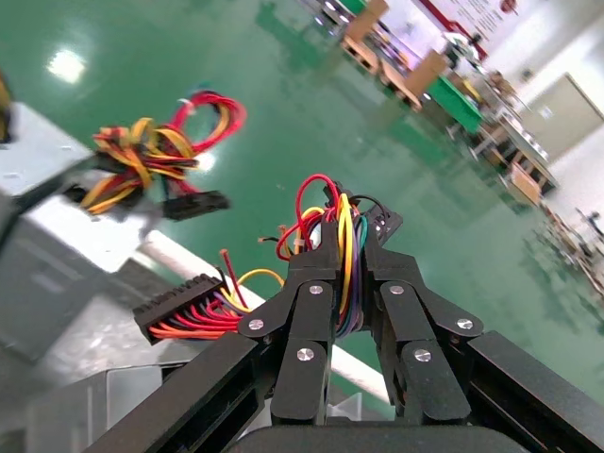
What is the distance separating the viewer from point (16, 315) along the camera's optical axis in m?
0.33

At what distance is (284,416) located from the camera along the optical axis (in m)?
0.07

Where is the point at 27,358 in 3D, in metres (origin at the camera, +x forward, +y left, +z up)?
(0.350, 0.228, -0.110)

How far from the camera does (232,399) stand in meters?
0.09

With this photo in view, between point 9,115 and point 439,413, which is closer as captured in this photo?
point 439,413

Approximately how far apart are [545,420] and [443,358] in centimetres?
2.2

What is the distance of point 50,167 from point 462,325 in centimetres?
30.2

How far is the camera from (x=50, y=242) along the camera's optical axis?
0.30 m

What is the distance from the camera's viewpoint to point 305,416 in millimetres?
72

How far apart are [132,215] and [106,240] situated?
0.04 meters

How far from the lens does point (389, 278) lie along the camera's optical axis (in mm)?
119

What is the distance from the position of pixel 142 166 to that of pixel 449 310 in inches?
11.87

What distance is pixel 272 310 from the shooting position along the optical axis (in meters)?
0.11

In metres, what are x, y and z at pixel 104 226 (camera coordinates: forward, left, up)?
(0.331, 0.155, 0.000)

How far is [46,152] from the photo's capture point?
304 millimetres

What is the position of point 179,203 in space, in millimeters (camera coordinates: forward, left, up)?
(365, 106, 20)

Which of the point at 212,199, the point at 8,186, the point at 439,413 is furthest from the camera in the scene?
the point at 212,199

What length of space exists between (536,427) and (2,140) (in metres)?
0.34

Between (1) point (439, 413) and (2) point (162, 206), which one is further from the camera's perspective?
(2) point (162, 206)

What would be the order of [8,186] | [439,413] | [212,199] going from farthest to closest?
[212,199] > [8,186] > [439,413]

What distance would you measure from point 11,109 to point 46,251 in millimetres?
99

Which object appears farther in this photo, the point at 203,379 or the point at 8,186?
the point at 8,186

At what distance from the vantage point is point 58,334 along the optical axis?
342 mm
